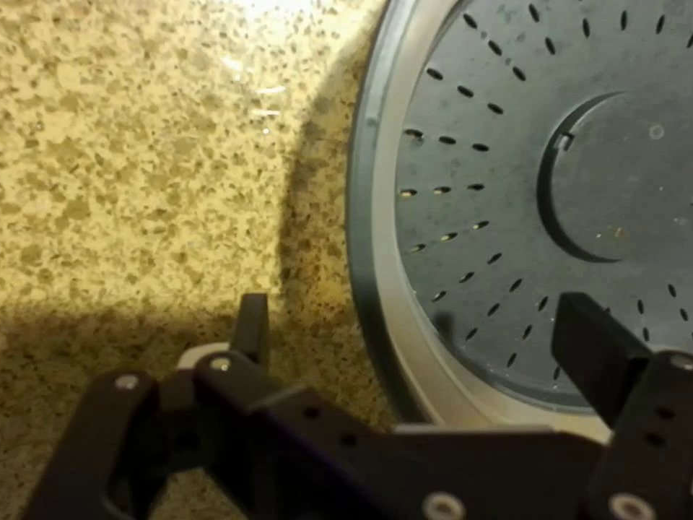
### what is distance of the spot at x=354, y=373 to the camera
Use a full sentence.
In this image, the depth of the spot at x=354, y=373 is roughly 24.0 cm.

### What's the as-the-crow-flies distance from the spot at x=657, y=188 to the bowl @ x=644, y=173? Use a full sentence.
The spot at x=657, y=188 and the bowl @ x=644, y=173 sit about 1.0 cm from each other.

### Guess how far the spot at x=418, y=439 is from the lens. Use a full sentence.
From the viewpoint of this photo, the spot at x=418, y=439 is 9.5 cm away.

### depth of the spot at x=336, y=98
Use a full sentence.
The distance between the lens and the spot at x=336, y=98 is 21.2 cm.

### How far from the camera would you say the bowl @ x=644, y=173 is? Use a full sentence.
In camera coordinates, the bowl @ x=644, y=173 has a depth of 23.1 cm.

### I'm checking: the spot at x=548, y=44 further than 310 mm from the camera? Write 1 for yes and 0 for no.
0

